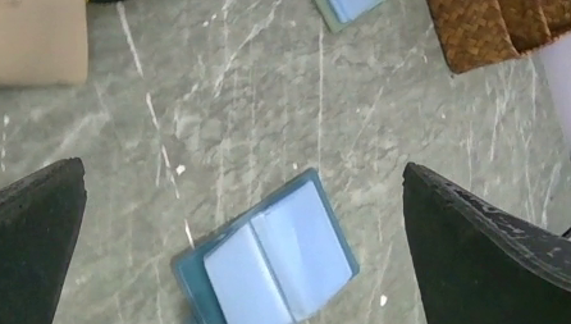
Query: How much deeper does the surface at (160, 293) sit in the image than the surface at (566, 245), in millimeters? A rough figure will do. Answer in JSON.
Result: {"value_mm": 311}
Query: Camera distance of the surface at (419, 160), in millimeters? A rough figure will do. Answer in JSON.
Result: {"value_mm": 594}
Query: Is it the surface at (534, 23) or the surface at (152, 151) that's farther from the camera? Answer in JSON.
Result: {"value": "surface at (534, 23)"}
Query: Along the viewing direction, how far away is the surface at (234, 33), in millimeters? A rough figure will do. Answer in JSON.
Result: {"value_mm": 461}
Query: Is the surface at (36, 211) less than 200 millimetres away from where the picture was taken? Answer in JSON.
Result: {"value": true}
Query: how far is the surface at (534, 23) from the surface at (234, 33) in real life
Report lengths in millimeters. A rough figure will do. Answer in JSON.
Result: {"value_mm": 389}
